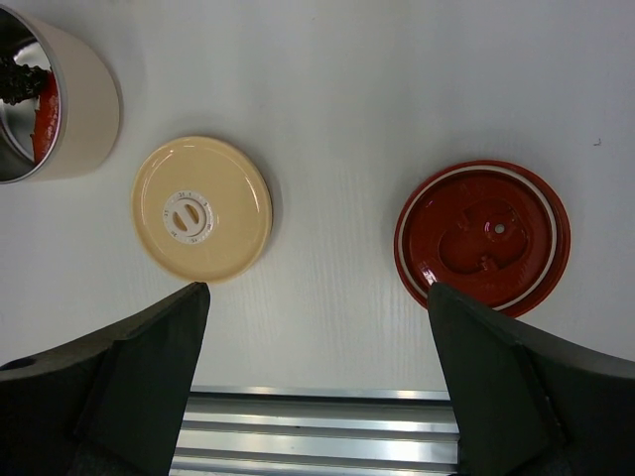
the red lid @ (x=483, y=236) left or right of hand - right
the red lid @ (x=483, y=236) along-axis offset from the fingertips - 10 centimeters
